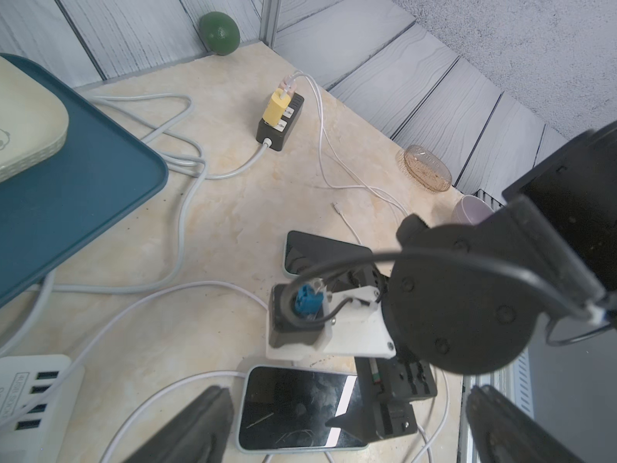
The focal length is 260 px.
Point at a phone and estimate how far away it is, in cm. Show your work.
Position in the image: (293, 399)
Edge pixels: (241, 409), (348, 409)
Apparent size = 348 - 241 = 107 px
True size ≈ 11.7 cm
Distance = focal length × true size / apparent size = 260 × 11.7 / 107 = 28.4 cm
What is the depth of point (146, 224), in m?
0.310
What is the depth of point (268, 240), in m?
0.371
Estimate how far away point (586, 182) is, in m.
0.128
